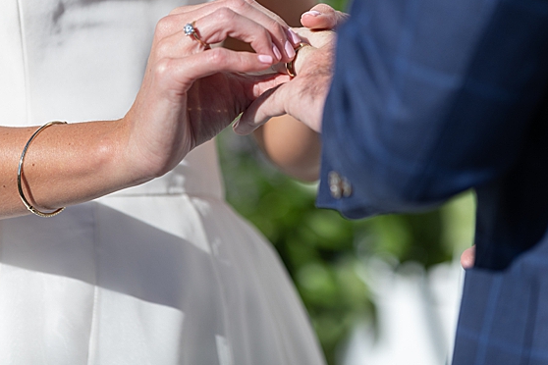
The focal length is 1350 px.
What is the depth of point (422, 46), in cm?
80.5
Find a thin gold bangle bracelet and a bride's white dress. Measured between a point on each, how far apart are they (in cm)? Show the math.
Thin gold bangle bracelet: pixel (22, 168), depth: about 104.3 cm
Bride's white dress: pixel (65, 55), depth: about 113.5 cm
Offset in the image plane: about 9.1 cm
Depth offset = 113.5 - 104.3 = 9.2 cm
Distance = sqrt(offset in the image plane^2 + depth offset^2) = sqrt(9.1^2 + 9.2^2) = 12.9 cm
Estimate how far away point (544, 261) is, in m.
0.853
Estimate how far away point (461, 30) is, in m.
0.797
